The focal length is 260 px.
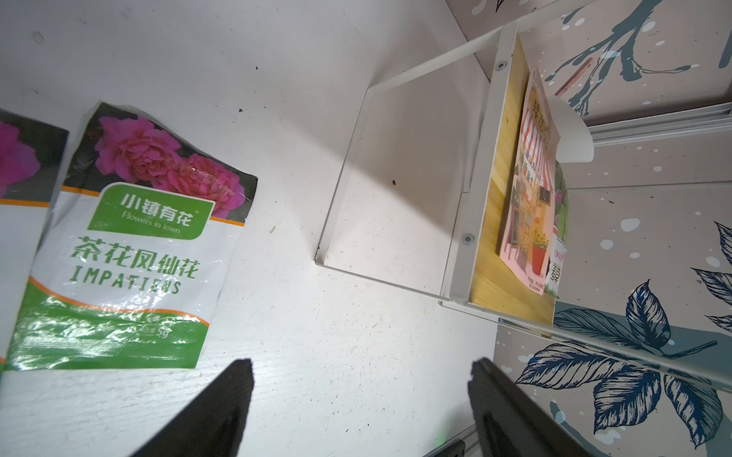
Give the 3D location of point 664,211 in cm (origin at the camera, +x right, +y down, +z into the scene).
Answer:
(68.2, -2.5, 57.7)

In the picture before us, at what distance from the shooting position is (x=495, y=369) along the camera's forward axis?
0.284 ft

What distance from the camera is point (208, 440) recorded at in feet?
0.224

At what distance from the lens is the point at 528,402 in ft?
0.235

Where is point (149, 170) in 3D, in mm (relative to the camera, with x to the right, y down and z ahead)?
(-139, -32, 168)

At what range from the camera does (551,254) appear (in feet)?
0.938

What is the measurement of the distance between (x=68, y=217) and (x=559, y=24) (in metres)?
0.736

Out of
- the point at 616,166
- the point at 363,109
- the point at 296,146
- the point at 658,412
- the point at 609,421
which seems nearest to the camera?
the point at 296,146

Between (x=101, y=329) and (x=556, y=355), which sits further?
(x=556, y=355)

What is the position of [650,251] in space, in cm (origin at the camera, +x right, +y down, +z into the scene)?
(64.9, 6.0, 57.5)

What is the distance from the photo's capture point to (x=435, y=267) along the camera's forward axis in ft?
1.455

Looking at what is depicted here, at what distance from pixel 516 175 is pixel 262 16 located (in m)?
0.246

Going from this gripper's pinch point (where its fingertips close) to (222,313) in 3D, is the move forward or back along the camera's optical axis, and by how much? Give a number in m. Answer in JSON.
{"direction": "forward", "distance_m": 0.113}

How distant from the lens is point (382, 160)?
13.29 inches

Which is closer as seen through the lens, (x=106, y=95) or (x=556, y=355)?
(x=106, y=95)

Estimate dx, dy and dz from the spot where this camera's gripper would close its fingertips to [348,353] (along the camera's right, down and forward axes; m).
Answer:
(-0.016, 0.096, 0.213)

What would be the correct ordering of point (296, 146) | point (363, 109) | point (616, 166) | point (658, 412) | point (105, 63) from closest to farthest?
point (105, 63) < point (296, 146) < point (363, 109) < point (658, 412) < point (616, 166)

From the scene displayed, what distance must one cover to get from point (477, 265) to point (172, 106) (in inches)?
9.06

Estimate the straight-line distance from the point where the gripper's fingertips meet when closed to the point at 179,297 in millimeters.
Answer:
161

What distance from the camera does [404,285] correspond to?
383 millimetres

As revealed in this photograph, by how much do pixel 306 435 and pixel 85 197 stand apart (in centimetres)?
27.5

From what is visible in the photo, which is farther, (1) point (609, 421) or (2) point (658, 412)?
(1) point (609, 421)

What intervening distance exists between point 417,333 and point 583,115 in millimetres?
736

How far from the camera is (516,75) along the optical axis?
19.7cm

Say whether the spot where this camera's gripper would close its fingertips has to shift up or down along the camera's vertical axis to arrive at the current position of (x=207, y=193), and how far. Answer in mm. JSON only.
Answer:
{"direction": "up", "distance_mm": 71}

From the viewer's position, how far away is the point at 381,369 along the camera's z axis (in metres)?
0.353

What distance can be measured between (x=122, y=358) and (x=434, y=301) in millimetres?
399
